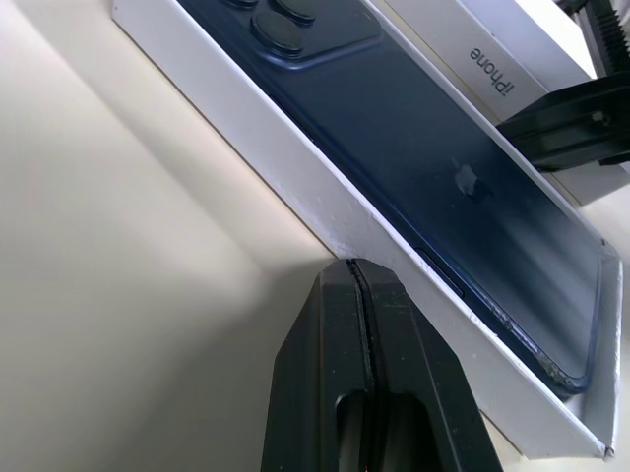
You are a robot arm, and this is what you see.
Find the depth of the white box seen at (325,210). [inches] Format: JSON
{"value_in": 3.9}

Estimate the distance between the camera and pixel (317,22). [inches] Format: JSON
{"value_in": 4.9}

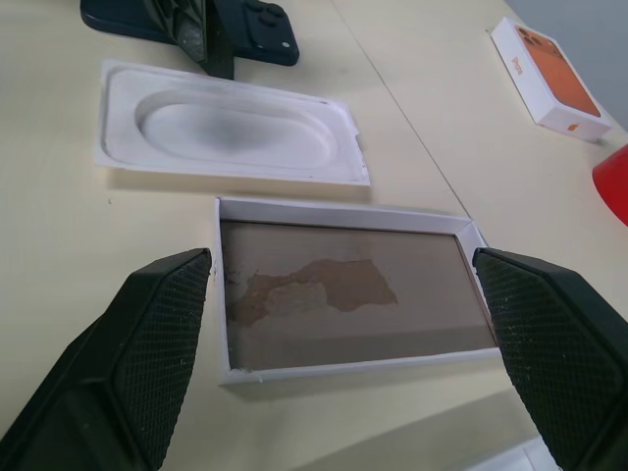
Find the depth of pixel (337,373). [inches] Format: JSON
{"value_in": 7.7}

Estimate the distance between the camera and pixel (265,451). [inches] Format: JSON
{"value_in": 6.4}

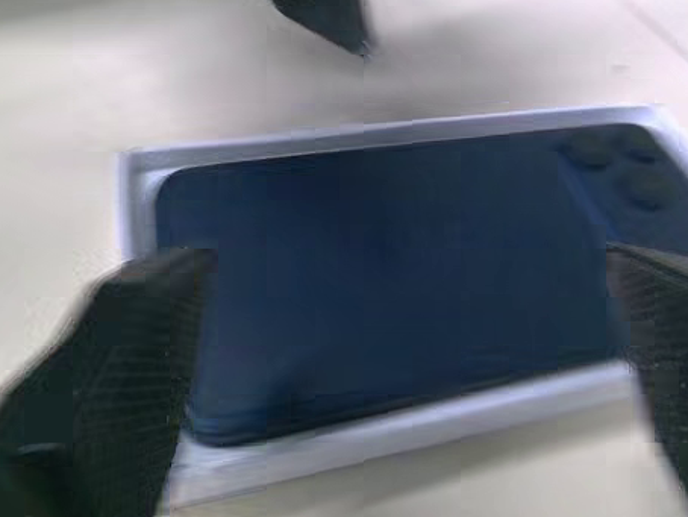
Find the depth of pixel (637,21). [inches] Format: JSON
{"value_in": 10.6}

Estimate the distance between the camera and the shallow white box seen at (335,443). [inches] Format: JSON
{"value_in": 5.2}

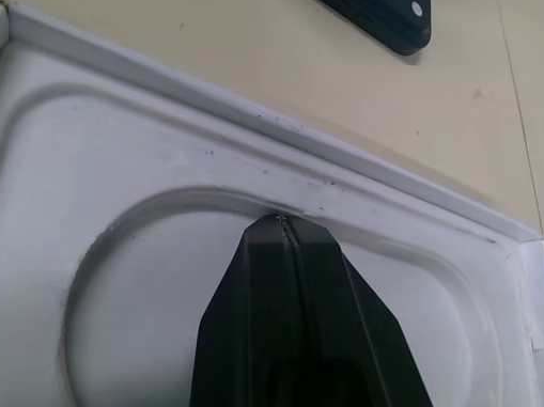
Find the depth of pixel (521,404). [inches] Format: JSON
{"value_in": 5.2}

Estimate the distance between the camera and pixel (50,100). [inches] Format: JSON
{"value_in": 3.1}

